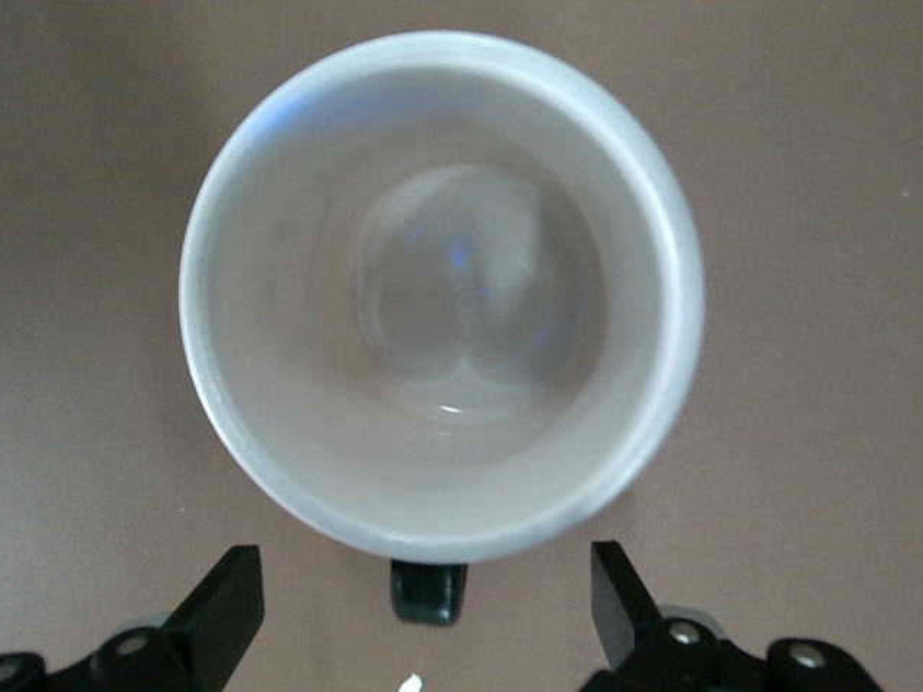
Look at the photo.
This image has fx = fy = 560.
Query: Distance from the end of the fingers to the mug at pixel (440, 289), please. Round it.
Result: Around 8 cm, I'd say.
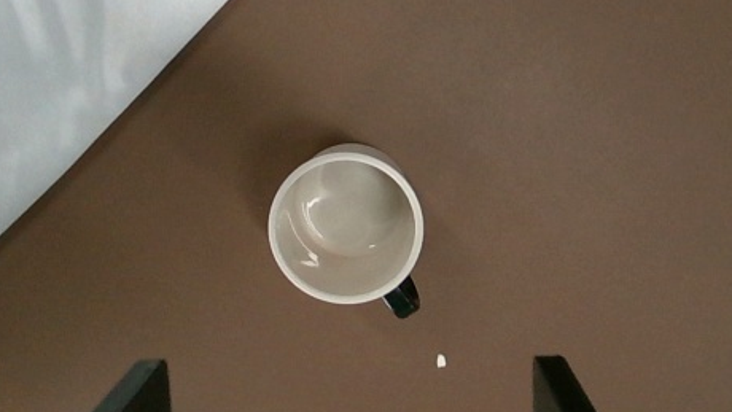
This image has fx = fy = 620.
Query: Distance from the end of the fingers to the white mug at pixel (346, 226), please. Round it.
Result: Around 30 cm, I'd say.
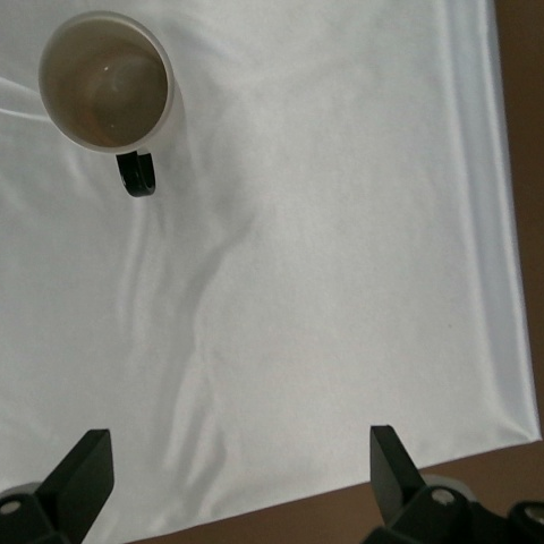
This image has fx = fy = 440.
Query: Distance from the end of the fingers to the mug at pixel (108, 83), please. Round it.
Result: Around 33 cm, I'd say.
